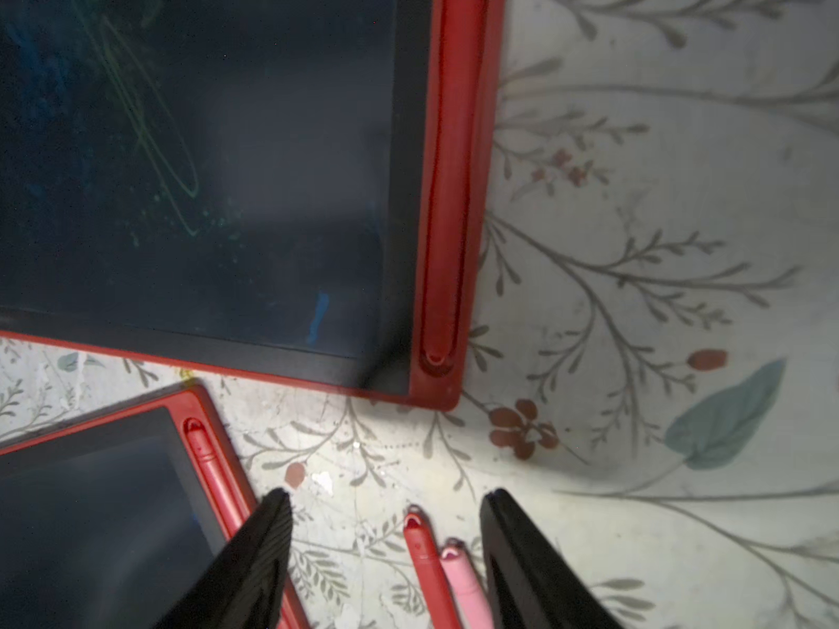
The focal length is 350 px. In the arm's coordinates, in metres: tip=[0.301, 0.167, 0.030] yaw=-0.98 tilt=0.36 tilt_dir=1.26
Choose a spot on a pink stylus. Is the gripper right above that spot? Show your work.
Pink stylus: pixel (465, 583)
Spot straight below the gripper: (409, 462)
Error right in the picture ~ 0.019 m
Error up in the picture ~ -0.038 m
Picture right, in the arm's axes = (cos(yaw), sin(yaw)) = (cos(-0.98), sin(-0.98)) = (0.557, -0.830)
Picture up, in the arm's axes = (-sin(yaw), cos(yaw)) = (0.830, 0.557)
Move = error right * picture right + error up * picture up = 0.019 * (0.557, -0.830) + (-0.038) * (0.830, 0.557) = (-0.021, -0.037) m
Target = tip + move = (0.301, 0.167) + (-0.021, -0.037) = (0.280, 0.130) m
Length of the move = sqrt((-0.021)**2 + (-0.037)**2) = 0.043 m
Lined up (within 0.02 m)? 0.043 >= 0.02, so no
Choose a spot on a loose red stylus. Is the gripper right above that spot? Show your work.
Loose red stylus: pixel (425, 565)
Spot straight below the gripper: (409, 462)
Error right in the picture ~ 0.006 m
Error up in the picture ~ -0.034 m
Picture right, in the arm's axes = (cos(yaw), sin(yaw)) = (cos(-0.98), sin(-0.98)) = (0.557, -0.830)
Picture up, in the arm's axes = (-sin(yaw), cos(yaw)) = (0.830, 0.557)
Move = error right * picture right + error up * picture up = 0.006 * (0.557, -0.830) + (-0.034) * (0.830, 0.557) = (-0.025, -0.024) m
Target = tip + move = (0.301, 0.167) + (-0.025, -0.024) = (0.276, 0.143) m
Length of the move = sqrt((-0.025)**2 + (-0.024)**2) = 0.035 m
Lined up (within 0.02 m)? 0.035 >= 0.02, so no
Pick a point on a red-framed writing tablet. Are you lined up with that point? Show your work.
Red-framed writing tablet: pixel (165, 163)
Spot straight below the gripper: (409, 462)
Error right in the picture ~ -0.077 m
Error up in the picture ~ 0.089 m
Picture right, in the arm's axes = (cos(yaw), sin(yaw)) = (cos(-0.98), sin(-0.98)) = (0.557, -0.830)
Picture up, in the arm's axes = (-sin(yaw), cos(yaw)) = (0.830, 0.557)
Move = error right * picture right + error up * picture up = -0.077 * (0.557, -0.830) + 0.089 * (0.830, 0.557) = (0.031, 0.113) m
Target = tip + move = (0.301, 0.167) + (0.031, 0.113) = (0.332, 0.280) m
Length of the move = sqrt(0.031**2 + 0.113**2) = 0.117 m
Lined up (within 0.02 m)? 0.117 >= 0.02, so no
